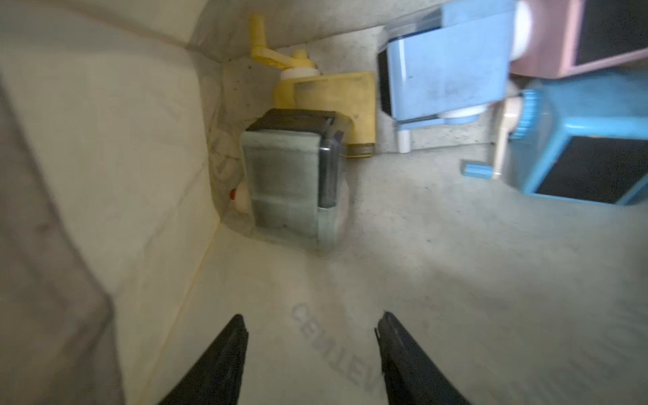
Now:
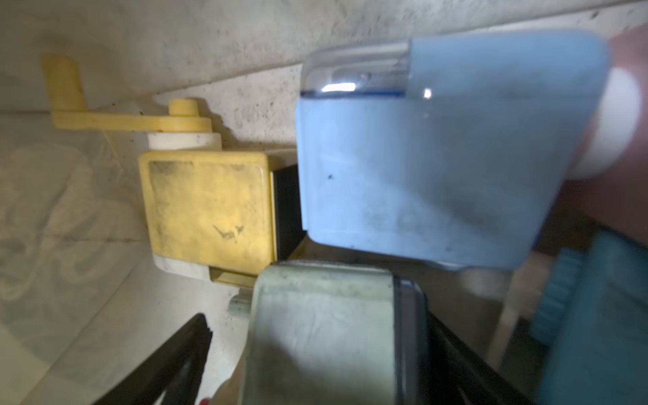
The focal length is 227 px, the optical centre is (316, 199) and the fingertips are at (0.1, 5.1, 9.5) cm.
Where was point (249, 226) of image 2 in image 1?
[362, 114]
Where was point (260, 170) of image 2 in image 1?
[371, 79]
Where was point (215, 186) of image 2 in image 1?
[341, 92]
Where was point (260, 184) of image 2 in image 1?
[371, 87]
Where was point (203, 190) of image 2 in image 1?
[332, 96]
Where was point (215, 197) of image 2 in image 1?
[340, 99]
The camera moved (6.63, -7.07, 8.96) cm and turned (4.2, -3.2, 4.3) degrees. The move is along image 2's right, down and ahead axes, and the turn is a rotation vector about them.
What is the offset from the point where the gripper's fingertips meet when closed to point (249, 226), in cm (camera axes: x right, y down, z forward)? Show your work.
Match in image 1: (362, 114)
Lens distortion: small
Corrected for the turn = (362, 114) rotated by (-4.2, 3.2, -4.3) degrees = (368, 128)
Disparity in x = 368 - 249 = 119 px
Pixels from centre = 368 - 316 = 52 px
Depth = (focal length * move right - pixels from centre * move ahead) / disparity = (227 * 6.63 - 52 * 8.96) / 119 = (1505.01 - 465.92) / 119 = 1039.09 / 119 = 8.7 cm
Right of the camera = (x - centre x) * depth / focal length = (249 - 316) * 8.7 / 227 = -2.6 cm
Down from the camera = (y - centre y) * depth / focal length = (226 - 199) * 8.7 / 227 = 1.0 cm
From the fingertips = (right, down, depth) - fingertips = (-2.6, 1.0, 8.7) - (0.1, 5.1, 9.5) = (-2.7, -4.1, -0.8) cm
Between the fingers? no
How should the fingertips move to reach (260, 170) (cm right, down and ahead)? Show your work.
Match in image 1: (371, 79)
Lens distortion: small
Corrected for the turn = (371, 79) rotated by (-4.2, 3.2, -4.3) degrees = (374, 94)
Disparity in x = 374 - 260 = 114 px
Pixels from centre = 374 - 316 = 58 px
Depth = (focal length * move right - pixels from centre * move ahead) / disparity = (227 * 6.63 - 58 * 8.96) / 114 = (1505.01 - 519.68) / 114 = 985.33 / 114 = 8.6 cm
Right of the camera = (x - centre x) * depth / focal length = (260 - 316) * 8.6 / 227 = -2.1 cm
Down from the camera = (y - centre y) * depth / focal length = (170 - 199) * 8.6 / 227 = -1.1 cm
From the fingertips = (right, down, depth) - fingertips = (-2.1, -1.1, 8.6) - (0.1, 5.1, 9.5) = (-2.2, -6.2, -0.9) cm
Between the fingers? no
